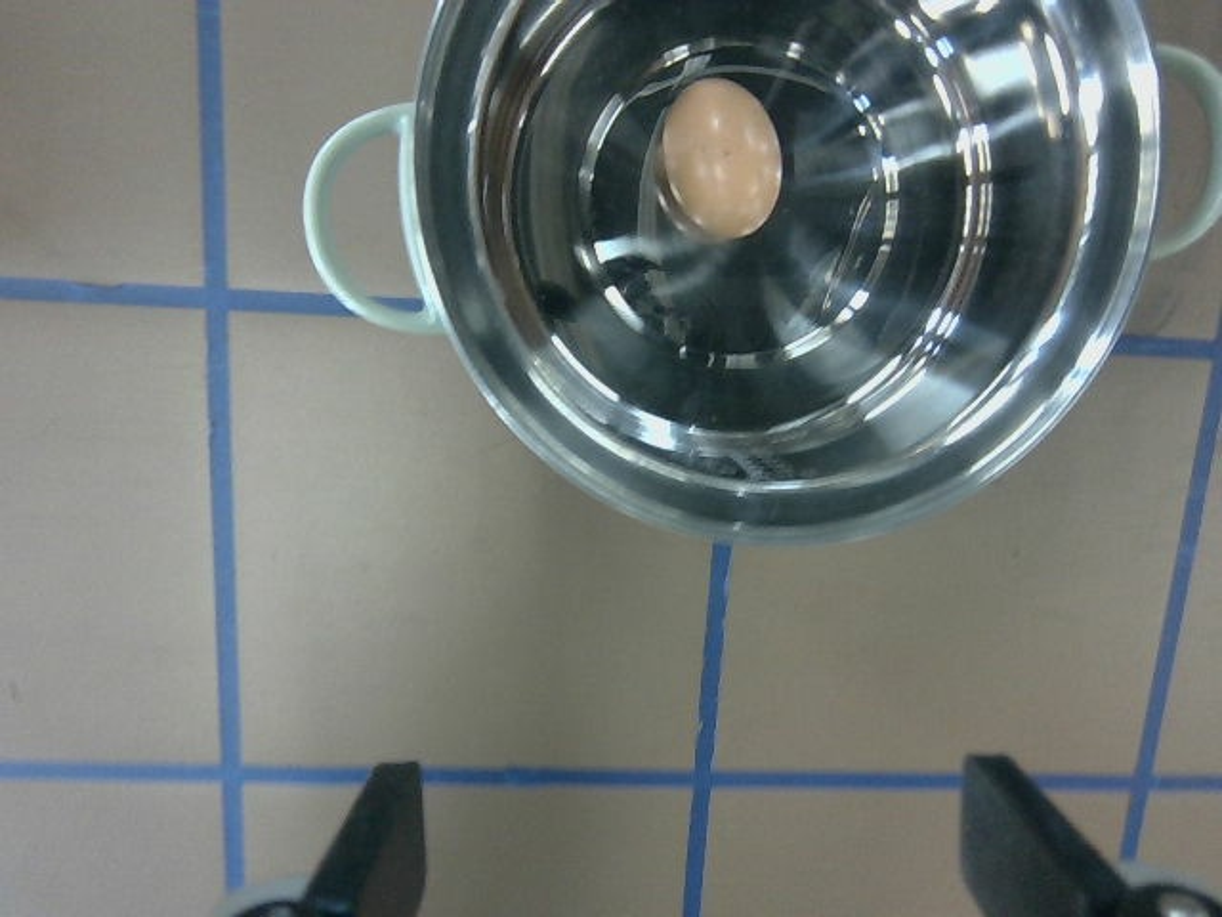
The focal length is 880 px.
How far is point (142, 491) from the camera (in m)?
0.408
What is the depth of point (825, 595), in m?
0.440
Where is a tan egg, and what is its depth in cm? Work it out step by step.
Pixel: (718, 134)
Edge pixels: (721, 79), (721, 239)
Size in pixels = 239 - 79 = 160 px
Real size ≈ 5.9 cm
Distance = focal length · real size / size in pixels = 880 · 5.9 / 160 = 32.5 cm
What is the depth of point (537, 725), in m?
0.443
